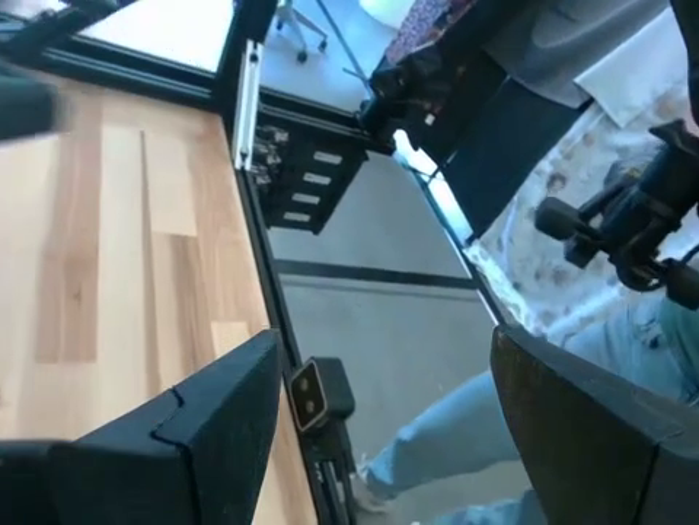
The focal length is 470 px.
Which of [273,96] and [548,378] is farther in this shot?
[273,96]

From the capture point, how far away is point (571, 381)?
76mm

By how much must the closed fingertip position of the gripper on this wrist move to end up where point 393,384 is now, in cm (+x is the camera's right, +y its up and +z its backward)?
(13.6, -37.5, -142.1)

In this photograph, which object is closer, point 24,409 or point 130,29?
point 24,409

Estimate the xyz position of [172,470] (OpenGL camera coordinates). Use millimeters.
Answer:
(-21, -24, -54)

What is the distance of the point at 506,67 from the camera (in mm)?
2268

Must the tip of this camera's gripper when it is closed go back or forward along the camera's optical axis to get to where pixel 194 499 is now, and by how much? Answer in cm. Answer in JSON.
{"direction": "back", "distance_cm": 5.0}

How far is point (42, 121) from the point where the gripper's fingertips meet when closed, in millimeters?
161

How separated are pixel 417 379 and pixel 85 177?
4.375ft

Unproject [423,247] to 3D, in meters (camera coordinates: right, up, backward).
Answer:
(0.340, 0.070, -2.191)

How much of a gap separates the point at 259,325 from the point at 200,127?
298mm

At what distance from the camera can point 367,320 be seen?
5.503ft

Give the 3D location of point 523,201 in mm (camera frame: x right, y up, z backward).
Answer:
(803, 278, -2186)

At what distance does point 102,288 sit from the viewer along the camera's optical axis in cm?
37.3

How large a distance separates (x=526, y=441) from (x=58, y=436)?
0.301 m

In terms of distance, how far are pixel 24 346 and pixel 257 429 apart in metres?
0.309

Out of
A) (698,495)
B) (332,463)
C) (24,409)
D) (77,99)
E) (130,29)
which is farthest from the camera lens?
(130,29)

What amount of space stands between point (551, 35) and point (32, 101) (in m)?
2.342

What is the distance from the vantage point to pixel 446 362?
67.81 inches

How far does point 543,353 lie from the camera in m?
0.088

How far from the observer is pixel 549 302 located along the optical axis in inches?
81.34

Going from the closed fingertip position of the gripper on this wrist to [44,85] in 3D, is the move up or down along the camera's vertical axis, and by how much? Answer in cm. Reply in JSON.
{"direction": "up", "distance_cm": 8.6}

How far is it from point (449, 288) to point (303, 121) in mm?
1506

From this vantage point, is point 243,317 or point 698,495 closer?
point 698,495

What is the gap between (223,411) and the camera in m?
0.069

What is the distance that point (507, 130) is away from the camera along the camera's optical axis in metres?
2.272

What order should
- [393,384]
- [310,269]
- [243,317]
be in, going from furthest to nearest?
[310,269] > [393,384] > [243,317]
